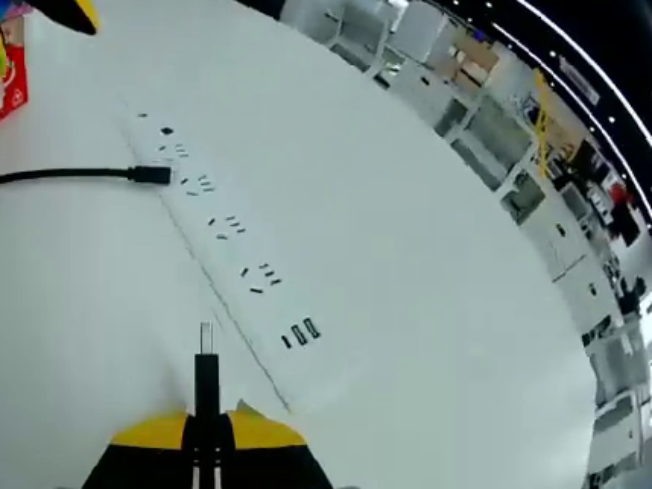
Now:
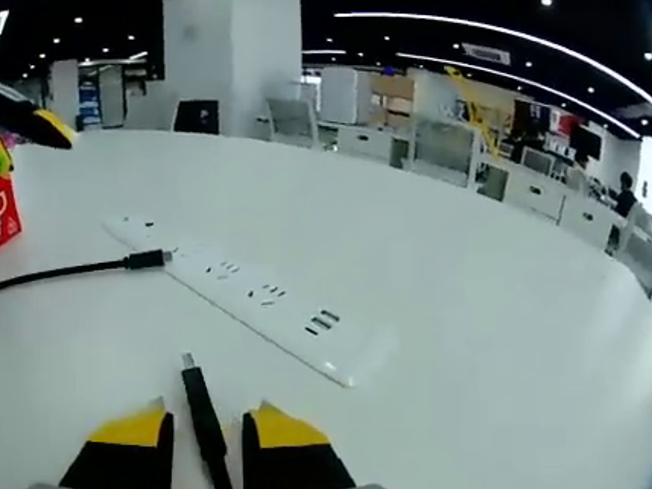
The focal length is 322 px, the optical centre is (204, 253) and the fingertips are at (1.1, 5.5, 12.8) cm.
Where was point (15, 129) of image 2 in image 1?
[35, 1]
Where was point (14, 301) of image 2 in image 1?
[4, 205]
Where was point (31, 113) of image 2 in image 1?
out of view
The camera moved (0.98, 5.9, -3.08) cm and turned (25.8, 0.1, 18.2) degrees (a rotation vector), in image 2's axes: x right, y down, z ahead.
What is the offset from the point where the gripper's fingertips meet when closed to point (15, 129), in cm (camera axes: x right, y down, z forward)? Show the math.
In image 1: (35, 1)
Lens distortion: too large to triangulate
Estimated depth ≈ 23.4 cm
Right of the camera ≈ -16.7 cm
Down from the camera ≈ -11.0 cm
From the fingertips = (right, down, depth) - fingertips = (-16.7, -11.0, 23.4) - (1.1, 5.5, 12.8) = (-17.8, -16.5, 10.6) cm
Would the fingertips close on that exact spot? no
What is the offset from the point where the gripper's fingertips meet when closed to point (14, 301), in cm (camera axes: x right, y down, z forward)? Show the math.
In image 1: (4, 205)
Lens distortion: noticeable, but triangulation still works here
With the camera's turn undone = (4, 205) rotated by (-25.8, -0.1, -18.2) degrees = (5, 424)
Parallax in y = 424 - 301 = 123 px
Pixels from centre = 424 - 253 = 171 px
Depth = (focal length * move down - pixels from centre * move ahead) / parallax = (322 * 5.9 - 171 * (-3.08)) / 123 = (1899.8 - (-526.68)) / 123 = 2426.48 / 123 = 19.7 cm
Right of the camera ≈ -13.4 cm
Down from the camera ≈ 3.4 cm
From the fingertips = (right, down, depth) - fingertips = (-13.4, 3.4, 19.7) - (1.1, 5.5, 12.8) = (-14.5, -2.1, 6.9) cm
Would the fingertips close on that exact spot? no
